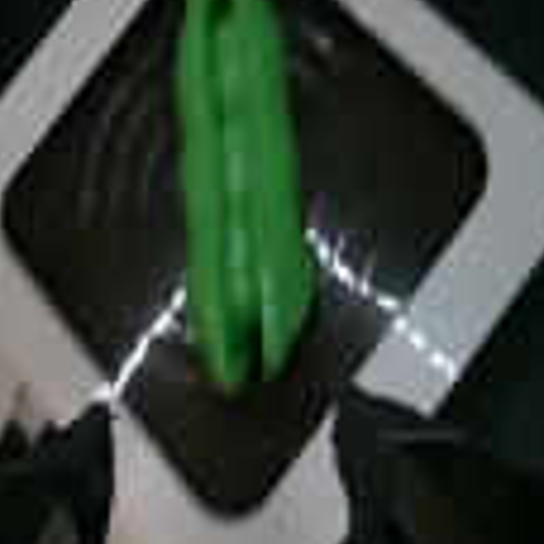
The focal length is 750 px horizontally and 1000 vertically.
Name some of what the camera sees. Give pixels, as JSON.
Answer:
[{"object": "white tray", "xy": [427, 97]}]

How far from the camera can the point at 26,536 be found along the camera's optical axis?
0.091 meters

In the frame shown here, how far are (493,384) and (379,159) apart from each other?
5.9cm

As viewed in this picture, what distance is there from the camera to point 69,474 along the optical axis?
0.357ft

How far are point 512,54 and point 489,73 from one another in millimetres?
34

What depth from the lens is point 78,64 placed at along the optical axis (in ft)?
0.819

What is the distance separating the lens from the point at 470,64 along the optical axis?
22.6cm

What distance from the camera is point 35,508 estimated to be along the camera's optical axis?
9.7 centimetres

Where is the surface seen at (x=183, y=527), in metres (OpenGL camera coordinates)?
(-0.023, -0.050, -0.194)

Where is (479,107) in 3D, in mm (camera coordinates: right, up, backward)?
(58, 35, -222)

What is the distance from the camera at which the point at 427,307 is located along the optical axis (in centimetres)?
20.7

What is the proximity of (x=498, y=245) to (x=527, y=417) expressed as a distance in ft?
0.130

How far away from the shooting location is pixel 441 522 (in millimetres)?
102

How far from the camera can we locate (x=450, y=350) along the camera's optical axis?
0.203m
